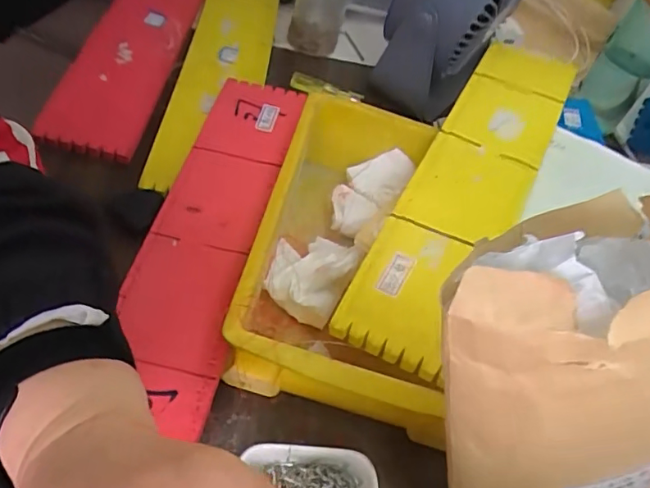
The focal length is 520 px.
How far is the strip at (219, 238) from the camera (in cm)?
39.1
